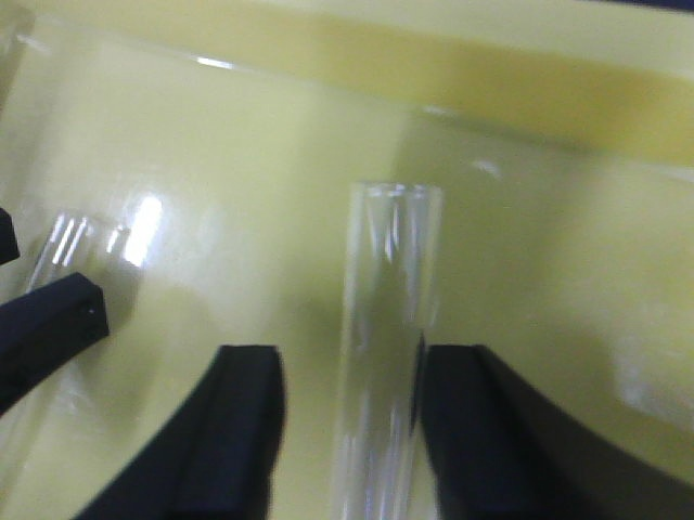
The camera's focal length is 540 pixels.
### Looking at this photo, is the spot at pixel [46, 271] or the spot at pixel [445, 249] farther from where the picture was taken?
The spot at pixel [46, 271].

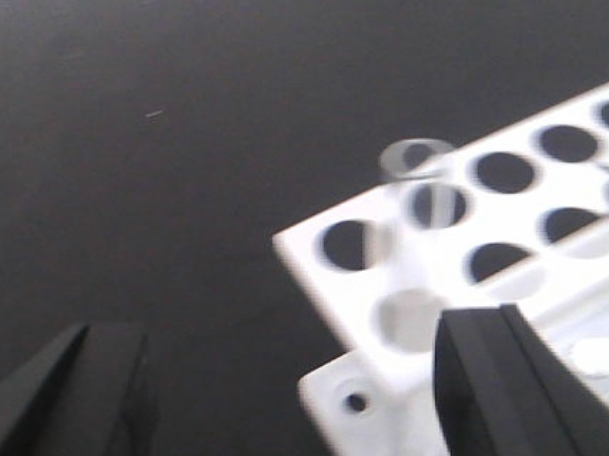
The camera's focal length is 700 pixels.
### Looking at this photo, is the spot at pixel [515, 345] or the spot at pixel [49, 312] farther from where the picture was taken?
The spot at pixel [49, 312].

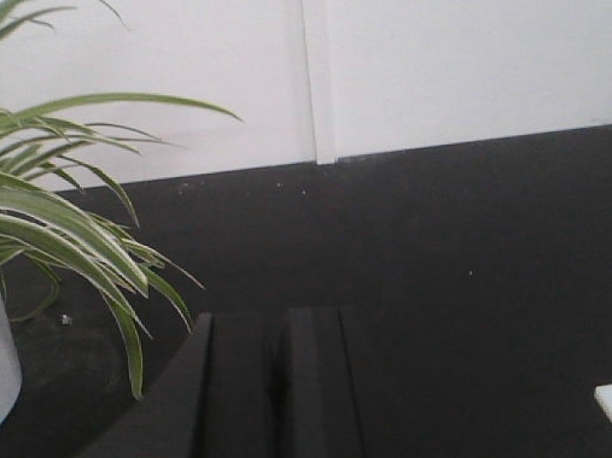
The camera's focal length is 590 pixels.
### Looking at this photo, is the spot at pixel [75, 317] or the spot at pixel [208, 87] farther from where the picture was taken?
The spot at pixel [208, 87].

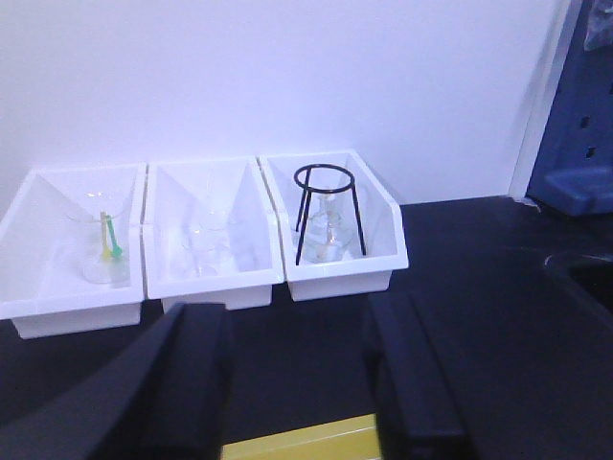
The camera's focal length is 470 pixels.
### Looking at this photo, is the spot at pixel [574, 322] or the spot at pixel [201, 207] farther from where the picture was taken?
The spot at pixel [201, 207].

